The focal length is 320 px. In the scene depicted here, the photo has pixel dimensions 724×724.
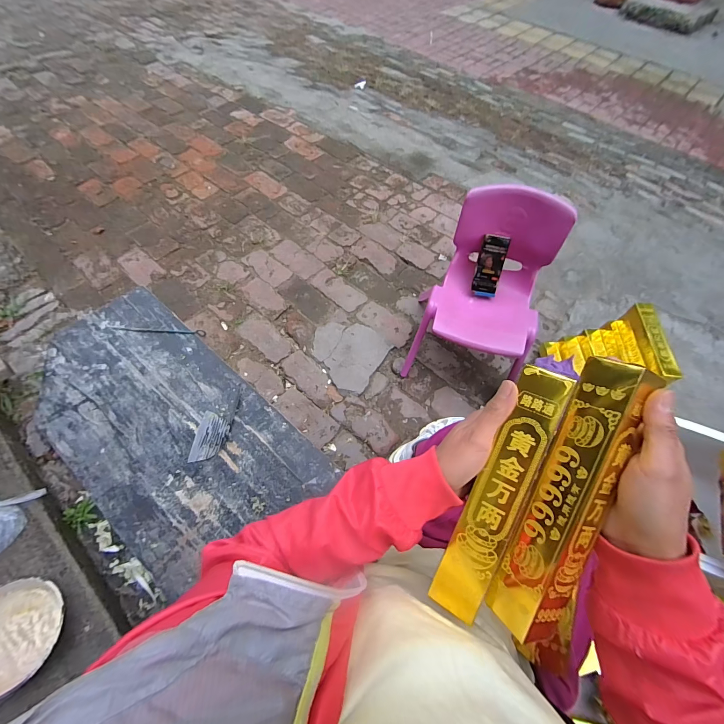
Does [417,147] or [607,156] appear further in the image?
[607,156]

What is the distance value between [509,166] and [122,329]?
5.893ft

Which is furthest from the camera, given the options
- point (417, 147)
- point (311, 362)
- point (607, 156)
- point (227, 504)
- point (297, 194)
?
point (607, 156)

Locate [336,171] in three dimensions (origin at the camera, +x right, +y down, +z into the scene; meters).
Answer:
(-0.119, -0.873, 1.466)

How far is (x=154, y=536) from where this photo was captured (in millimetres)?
819

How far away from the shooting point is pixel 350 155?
1.522m

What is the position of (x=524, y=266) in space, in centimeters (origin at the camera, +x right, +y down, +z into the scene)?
(44.6, -26.1, 87.8)

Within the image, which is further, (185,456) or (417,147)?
(417,147)

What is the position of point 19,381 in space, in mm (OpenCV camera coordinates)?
(-1070, 61, 1001)

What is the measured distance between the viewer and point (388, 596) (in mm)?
273

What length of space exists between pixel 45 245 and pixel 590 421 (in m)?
1.849

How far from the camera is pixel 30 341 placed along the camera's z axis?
1079 mm

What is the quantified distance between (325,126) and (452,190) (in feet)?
2.473

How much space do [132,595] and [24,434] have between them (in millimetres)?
569

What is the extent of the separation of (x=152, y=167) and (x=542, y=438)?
1.894m

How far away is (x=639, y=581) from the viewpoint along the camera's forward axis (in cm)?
24.3

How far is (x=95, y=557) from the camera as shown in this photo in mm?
794

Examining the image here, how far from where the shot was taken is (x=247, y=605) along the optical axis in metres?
0.183

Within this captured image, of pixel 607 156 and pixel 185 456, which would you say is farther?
pixel 607 156

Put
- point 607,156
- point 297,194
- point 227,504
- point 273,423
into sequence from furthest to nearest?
1. point 607,156
2. point 297,194
3. point 273,423
4. point 227,504

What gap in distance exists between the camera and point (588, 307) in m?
1.140

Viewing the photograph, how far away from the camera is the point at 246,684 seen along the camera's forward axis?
0.156m

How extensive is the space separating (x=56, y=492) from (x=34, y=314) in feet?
2.242
